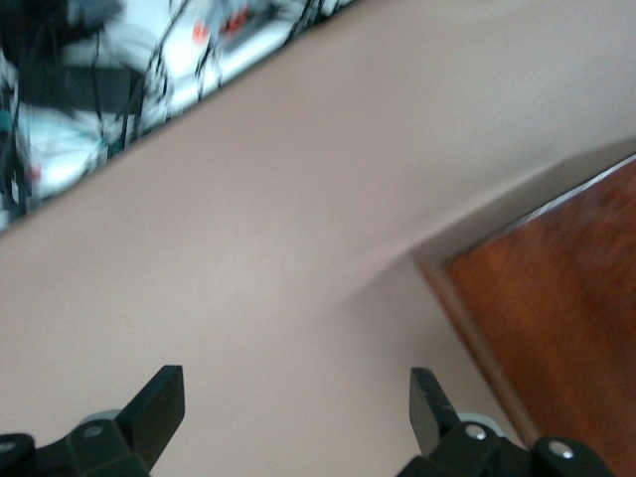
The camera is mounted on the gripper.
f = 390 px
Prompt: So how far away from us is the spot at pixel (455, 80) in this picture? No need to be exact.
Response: Roughly 22 inches.

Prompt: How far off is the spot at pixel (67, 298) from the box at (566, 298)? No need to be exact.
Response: Roughly 28 inches.

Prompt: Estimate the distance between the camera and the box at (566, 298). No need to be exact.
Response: Roughly 14 inches.

